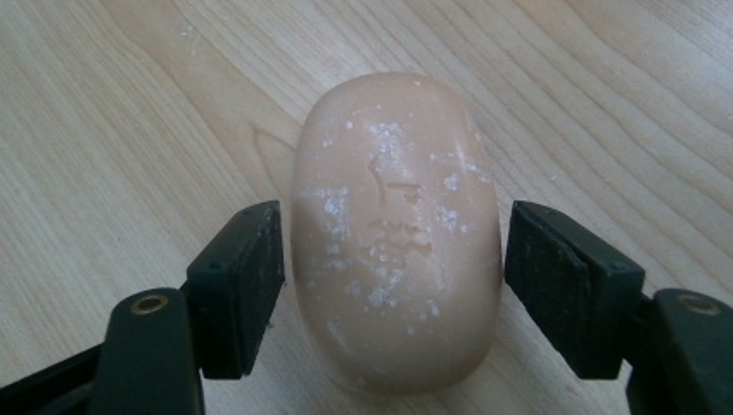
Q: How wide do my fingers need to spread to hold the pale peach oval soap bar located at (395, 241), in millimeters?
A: Somewhere near 47mm.
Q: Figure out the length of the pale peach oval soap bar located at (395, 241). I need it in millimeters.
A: It's about 73mm long.
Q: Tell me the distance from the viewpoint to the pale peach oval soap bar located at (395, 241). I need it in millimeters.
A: 80mm.
